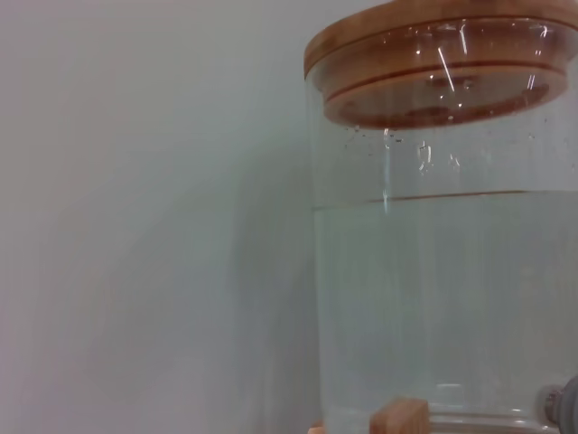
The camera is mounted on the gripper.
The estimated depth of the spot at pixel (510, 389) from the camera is 24.8 cm.
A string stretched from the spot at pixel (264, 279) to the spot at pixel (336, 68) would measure 17.0 cm.
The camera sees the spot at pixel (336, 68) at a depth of 28.1 cm.
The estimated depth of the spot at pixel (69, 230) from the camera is 36.6 cm.
